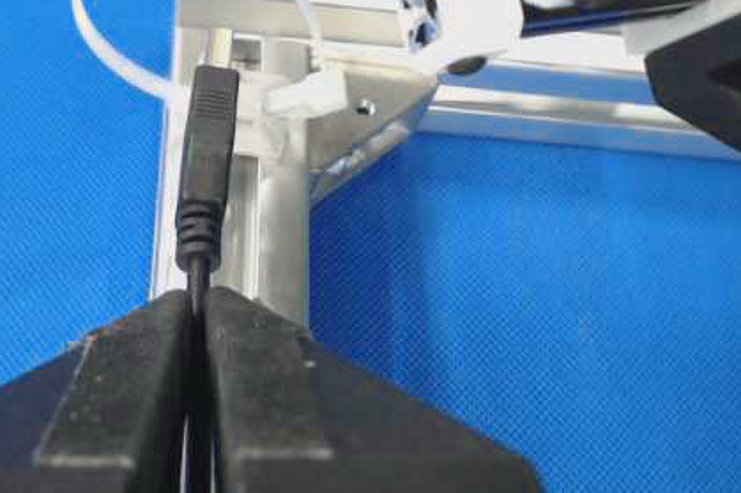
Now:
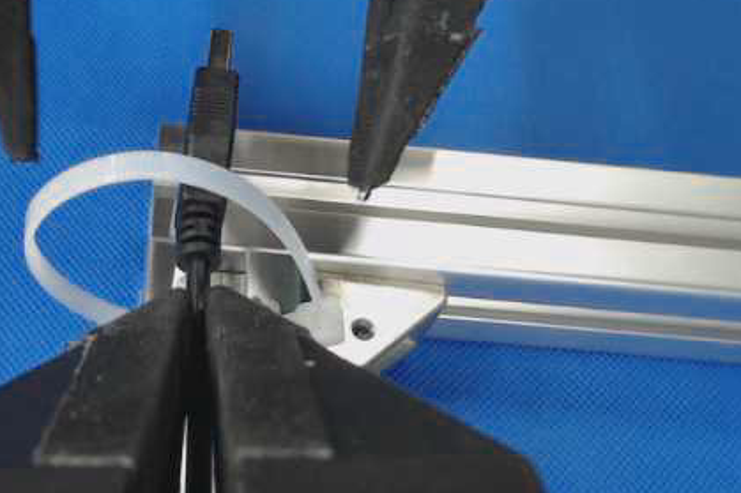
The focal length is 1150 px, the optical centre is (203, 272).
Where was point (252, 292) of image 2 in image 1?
[265, 75]
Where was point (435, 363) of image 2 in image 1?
[429, 153]
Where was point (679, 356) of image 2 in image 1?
[650, 149]
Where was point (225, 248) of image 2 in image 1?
[242, 37]
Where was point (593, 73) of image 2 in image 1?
out of view
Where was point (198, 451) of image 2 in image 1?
moved
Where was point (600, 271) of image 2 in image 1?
[577, 60]
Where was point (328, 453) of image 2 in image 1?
on the gripper
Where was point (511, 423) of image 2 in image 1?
[497, 204]
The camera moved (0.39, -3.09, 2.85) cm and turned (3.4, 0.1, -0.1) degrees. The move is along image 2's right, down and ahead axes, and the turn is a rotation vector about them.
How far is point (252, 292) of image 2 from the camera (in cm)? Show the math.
Same point in image 1: (265, 75)
Lens distortion: small
With the camera's turn undone = (265, 75) rotated by (-3.4, -0.1, 0.1) degrees = (263, 145)
Disparity in y = 145 - 292 = -147 px
Pixels from centre = 145 - 272 = -127 px
Depth = (focal length · move down - pixels from centre · move ahead) / disparity = (1150 · (-3.09) - (-127) · 2.85) / (-147) = (-3553.5 - (-361.95)) / (-147) = -3191.55 / (-147) = 21.7 cm
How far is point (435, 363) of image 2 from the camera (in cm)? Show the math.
Same point in image 1: (429, 153)
Lens distortion: small
With the camera's turn undone = (429, 153) rotated by (-3.4, -0.1, 0.1) degrees = (426, 222)
Disparity in y = 222 - 363 = -141 px
Pixels from centre = 222 - 272 = -50 px
Depth = (focal length · move down - pixels from centre · move ahead) / disparity = (1150 · (-3.09) - (-50) · 2.85) / (-141) = (-3553.5 - (-142.5)) / (-141) = -3411 / (-141) = 24.2 cm
